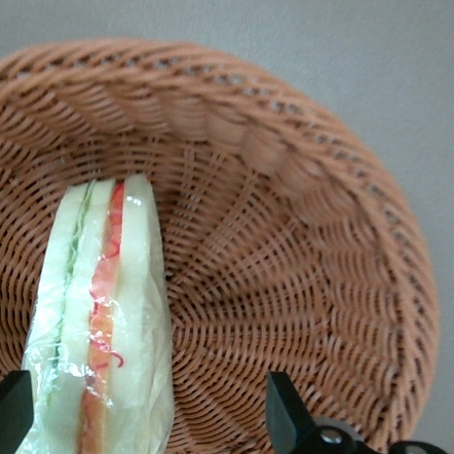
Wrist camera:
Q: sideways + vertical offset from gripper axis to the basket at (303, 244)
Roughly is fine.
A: It's 8cm to the right and 5cm up in the gripper's frame.
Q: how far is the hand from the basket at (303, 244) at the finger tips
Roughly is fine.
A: That's about 11cm.
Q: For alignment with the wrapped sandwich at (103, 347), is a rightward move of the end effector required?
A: no
